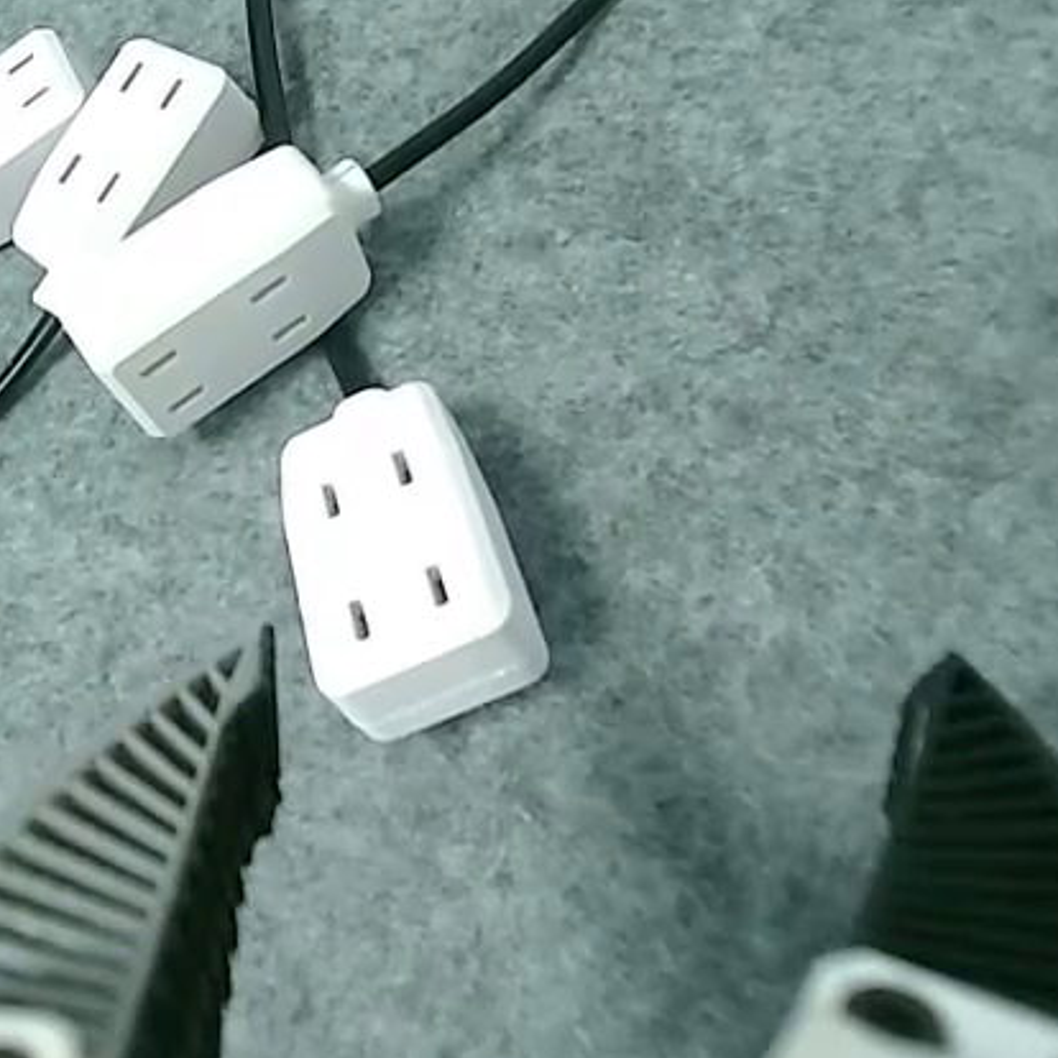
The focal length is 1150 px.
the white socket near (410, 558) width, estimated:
3.0 centimetres
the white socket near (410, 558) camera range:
15.4 centimetres
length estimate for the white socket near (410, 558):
4.8 centimetres
